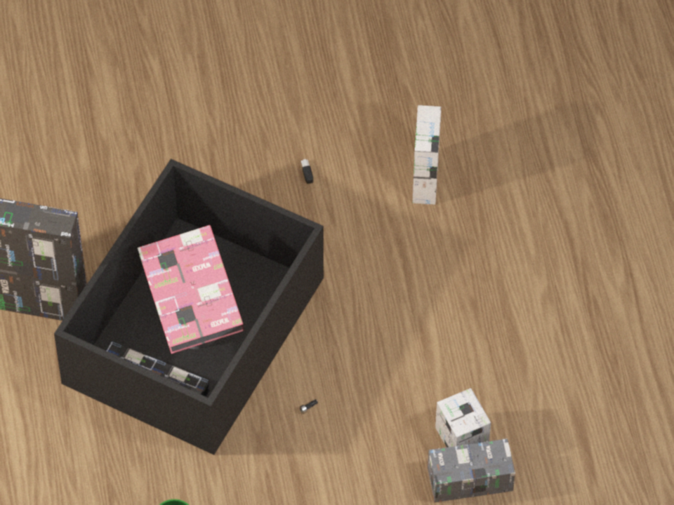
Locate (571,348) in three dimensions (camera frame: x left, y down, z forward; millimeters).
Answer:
(-406, 166, 5277)

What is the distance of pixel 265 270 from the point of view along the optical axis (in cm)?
535.7

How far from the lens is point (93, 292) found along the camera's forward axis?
5.157 meters

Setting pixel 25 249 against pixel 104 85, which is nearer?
pixel 25 249

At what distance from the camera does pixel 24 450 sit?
203.41 inches

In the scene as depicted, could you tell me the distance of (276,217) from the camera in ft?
17.199

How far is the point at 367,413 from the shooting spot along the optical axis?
5207 millimetres

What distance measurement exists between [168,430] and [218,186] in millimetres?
433

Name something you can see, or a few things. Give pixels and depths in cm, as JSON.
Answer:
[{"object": "book", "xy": [191, 289], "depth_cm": 516.0}]

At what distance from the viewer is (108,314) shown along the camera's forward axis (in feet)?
17.325

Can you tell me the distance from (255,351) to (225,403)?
107mm

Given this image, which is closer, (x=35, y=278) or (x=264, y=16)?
(x=35, y=278)

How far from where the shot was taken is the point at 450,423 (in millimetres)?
5094

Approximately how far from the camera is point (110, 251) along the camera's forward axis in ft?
16.994

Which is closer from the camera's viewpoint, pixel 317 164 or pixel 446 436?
pixel 446 436

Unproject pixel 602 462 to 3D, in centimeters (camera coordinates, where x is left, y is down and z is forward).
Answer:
(-45.0, 35.6, 515.6)

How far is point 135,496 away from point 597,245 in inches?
37.20

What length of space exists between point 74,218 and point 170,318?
0.779 ft
